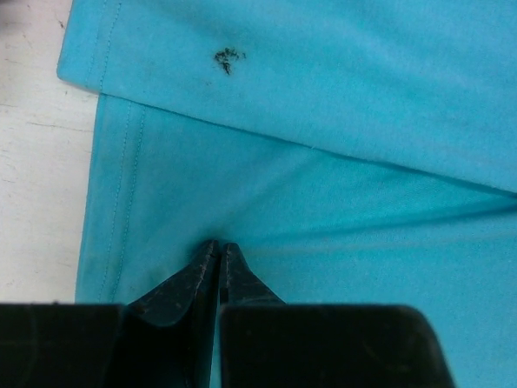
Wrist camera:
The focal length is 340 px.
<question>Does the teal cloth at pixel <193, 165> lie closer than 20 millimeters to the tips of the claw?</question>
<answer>no</answer>
